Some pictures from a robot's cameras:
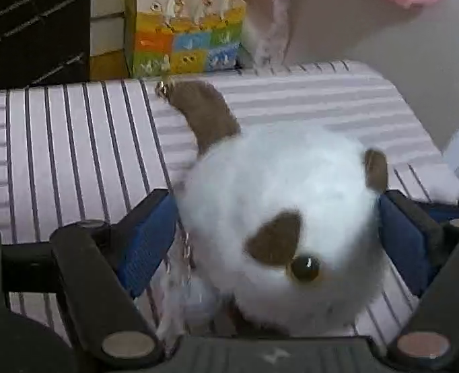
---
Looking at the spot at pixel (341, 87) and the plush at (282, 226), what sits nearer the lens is the plush at (282, 226).
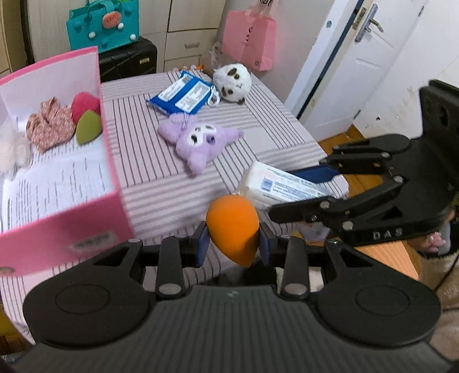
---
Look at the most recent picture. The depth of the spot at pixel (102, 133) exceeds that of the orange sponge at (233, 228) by 140 mm.
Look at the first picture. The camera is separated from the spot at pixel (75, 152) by 217 mm.
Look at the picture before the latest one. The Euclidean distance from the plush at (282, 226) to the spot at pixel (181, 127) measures 112 mm.
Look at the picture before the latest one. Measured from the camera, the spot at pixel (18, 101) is 224 mm away.
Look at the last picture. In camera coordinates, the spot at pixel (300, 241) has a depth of 98 mm.
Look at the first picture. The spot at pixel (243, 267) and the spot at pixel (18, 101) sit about 146 mm from each other.
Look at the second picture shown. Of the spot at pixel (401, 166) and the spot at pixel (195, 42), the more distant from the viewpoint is the spot at pixel (195, 42).
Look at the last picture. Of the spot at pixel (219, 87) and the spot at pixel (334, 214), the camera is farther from the spot at pixel (219, 87).
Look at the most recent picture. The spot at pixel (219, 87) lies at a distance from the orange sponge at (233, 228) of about 307 mm.
